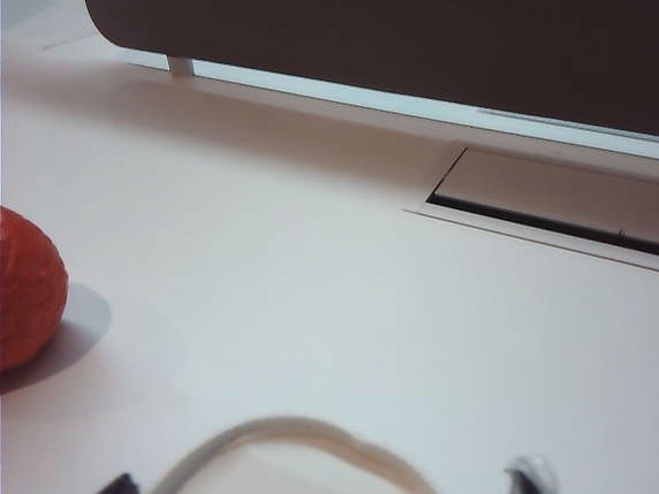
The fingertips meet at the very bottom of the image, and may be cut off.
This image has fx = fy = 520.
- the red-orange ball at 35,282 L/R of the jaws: left
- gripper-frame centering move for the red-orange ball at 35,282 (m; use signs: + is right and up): -0.13, -0.03
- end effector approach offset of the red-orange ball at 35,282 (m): 0.11
